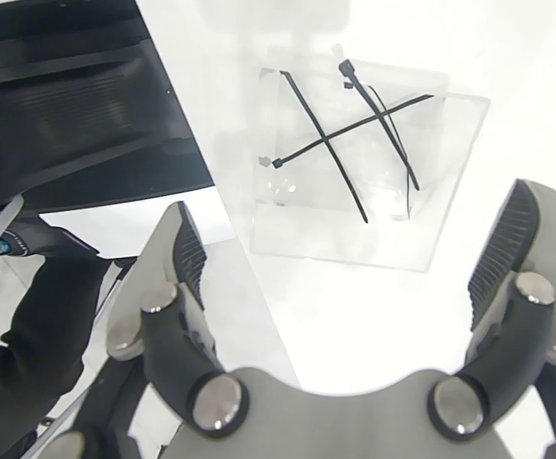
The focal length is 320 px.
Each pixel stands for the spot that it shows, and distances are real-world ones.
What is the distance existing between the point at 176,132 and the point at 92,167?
15.3 cm

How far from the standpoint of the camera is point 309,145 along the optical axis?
0.17m

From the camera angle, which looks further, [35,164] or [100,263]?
[100,263]

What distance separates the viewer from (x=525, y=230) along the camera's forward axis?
7.8 centimetres

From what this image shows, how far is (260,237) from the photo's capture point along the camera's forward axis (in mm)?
215

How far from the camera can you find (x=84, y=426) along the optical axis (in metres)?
0.08

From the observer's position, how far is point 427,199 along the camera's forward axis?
7.02 inches

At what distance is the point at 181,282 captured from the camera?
0.332 ft

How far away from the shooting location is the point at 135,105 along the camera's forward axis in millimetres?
564

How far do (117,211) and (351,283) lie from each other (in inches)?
20.59

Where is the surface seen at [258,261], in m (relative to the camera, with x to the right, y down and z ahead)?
(-0.011, 0.020, 0.227)

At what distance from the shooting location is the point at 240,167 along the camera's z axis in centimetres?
18.7

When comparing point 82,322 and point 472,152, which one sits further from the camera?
point 82,322

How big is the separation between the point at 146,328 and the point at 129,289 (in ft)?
0.06

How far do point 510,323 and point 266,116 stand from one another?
14.2 cm

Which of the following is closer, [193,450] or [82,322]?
[193,450]

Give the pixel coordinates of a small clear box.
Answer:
(352, 247)

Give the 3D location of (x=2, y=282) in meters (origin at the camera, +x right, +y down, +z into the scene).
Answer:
(-0.926, 0.157, 1.373)
